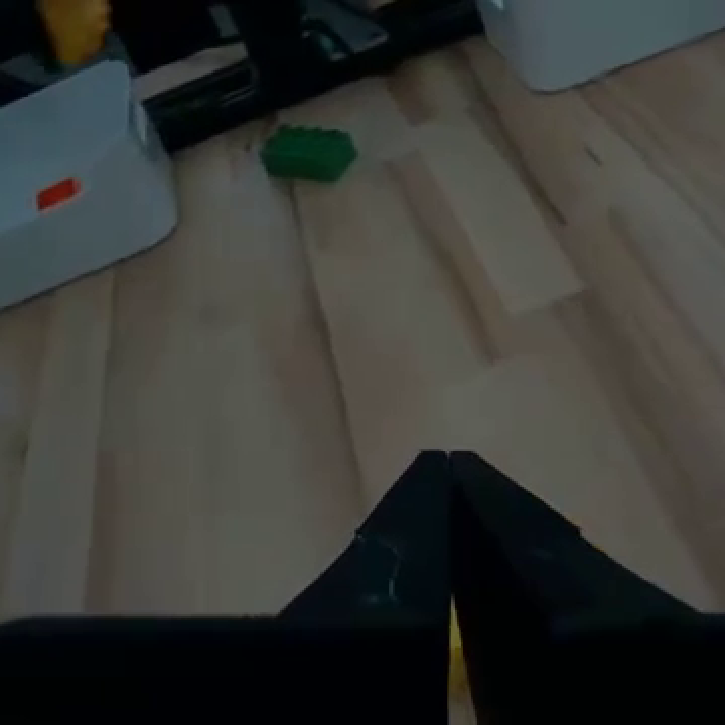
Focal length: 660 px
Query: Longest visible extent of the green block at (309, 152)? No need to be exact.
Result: 7 centimetres.
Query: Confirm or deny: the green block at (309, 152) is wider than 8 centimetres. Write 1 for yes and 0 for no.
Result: 0
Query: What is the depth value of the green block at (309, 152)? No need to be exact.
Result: 46 centimetres.
